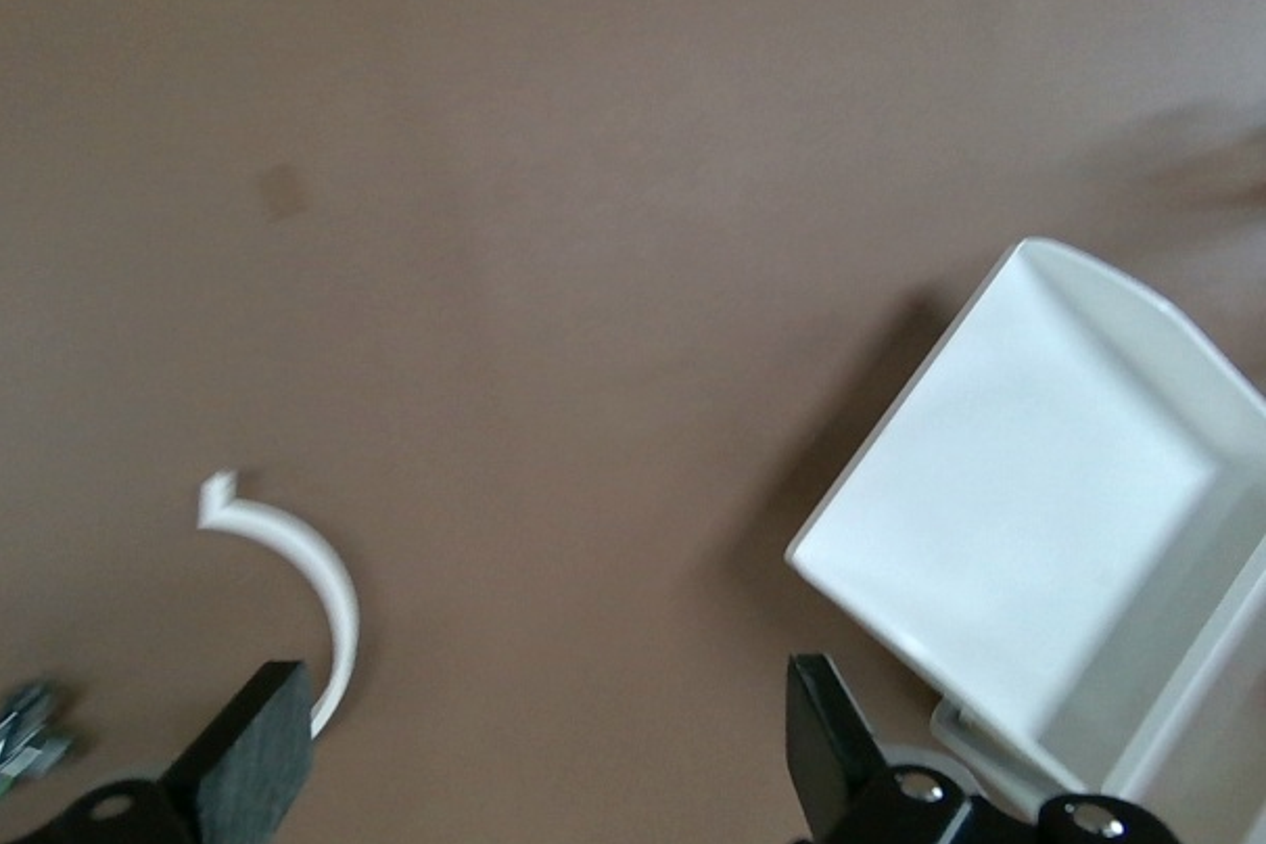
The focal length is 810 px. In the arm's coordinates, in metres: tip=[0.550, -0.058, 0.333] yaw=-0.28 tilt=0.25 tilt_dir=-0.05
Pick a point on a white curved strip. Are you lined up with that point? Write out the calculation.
White curved strip: at (232, 517)
Spot straight below the gripper: (451, 457)
Error right in the picture ~ -0.126 m
Error up in the picture ~ -0.027 m
Picture right, in the arm's axes = (cos(yaw), sin(yaw)) = (cos(-0.28), sin(-0.28)) = (0.961, -0.276)
Picture up, in the arm's axes = (-sin(yaw), cos(yaw)) = (0.276, 0.961)
Move = error right * picture right + error up * picture up = -0.126 * (0.961, -0.276) + (-0.027) * (0.276, 0.961) = (-0.129, 0.009) m
Goal = tip + move = (0.550, -0.058) + (-0.129, 0.009) = (0.421, -0.049) m
Distance to move = sqrt((-0.129)**2 + 0.009**2) = 0.129 m
Lined up (within 0.02 m)? 0.129 >= 0.02, so no
